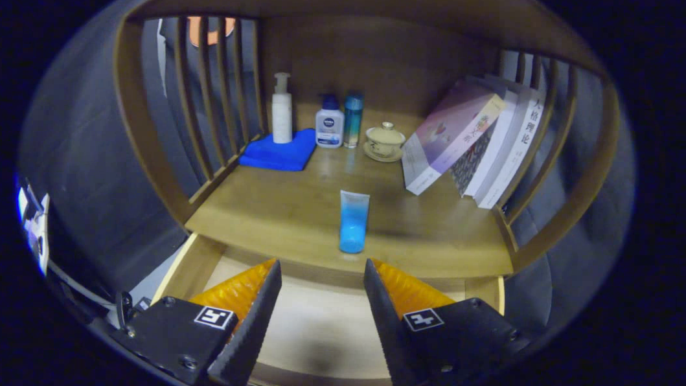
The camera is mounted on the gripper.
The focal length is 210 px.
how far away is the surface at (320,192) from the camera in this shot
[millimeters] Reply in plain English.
I'd estimate 348 mm.
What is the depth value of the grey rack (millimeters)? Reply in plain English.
I can't see the grey rack here.
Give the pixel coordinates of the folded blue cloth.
(281,153)
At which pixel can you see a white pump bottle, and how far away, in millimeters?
(281,109), 400 mm
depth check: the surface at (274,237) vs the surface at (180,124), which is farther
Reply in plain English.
That's the surface at (180,124).
